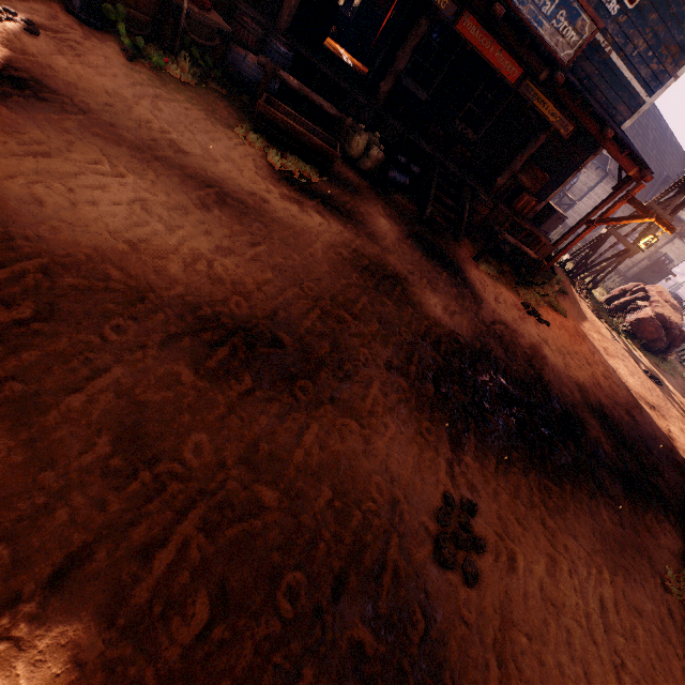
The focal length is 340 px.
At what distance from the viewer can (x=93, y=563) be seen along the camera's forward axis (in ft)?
5.14

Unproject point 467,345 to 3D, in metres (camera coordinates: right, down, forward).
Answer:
(1.92, 0.04, 5.26)

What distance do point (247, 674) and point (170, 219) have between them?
11.2 ft

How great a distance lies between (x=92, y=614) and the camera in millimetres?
1472

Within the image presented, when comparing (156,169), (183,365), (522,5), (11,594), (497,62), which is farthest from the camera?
(497,62)

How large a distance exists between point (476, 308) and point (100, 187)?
19.3 ft

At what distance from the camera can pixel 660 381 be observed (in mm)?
12328

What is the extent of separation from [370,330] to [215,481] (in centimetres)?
244

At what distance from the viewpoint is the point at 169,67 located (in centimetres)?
544

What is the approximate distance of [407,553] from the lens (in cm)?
248

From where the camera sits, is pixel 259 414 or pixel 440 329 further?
pixel 440 329

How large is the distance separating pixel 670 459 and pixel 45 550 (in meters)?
10.2

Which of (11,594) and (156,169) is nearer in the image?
(11,594)

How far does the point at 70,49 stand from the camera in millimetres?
4215

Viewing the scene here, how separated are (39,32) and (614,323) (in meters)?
17.9

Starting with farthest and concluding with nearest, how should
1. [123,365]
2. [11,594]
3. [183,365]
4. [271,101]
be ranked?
[271,101], [183,365], [123,365], [11,594]

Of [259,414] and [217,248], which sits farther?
[217,248]

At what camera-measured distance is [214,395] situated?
241 cm

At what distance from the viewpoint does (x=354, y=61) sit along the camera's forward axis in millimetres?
12641

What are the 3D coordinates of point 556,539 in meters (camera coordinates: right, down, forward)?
(2.19, 2.03, 3.51)

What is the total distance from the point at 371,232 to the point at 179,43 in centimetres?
435

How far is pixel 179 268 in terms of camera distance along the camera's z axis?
2969mm

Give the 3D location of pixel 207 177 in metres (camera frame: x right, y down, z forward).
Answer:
(-1.64, -2.00, 4.15)
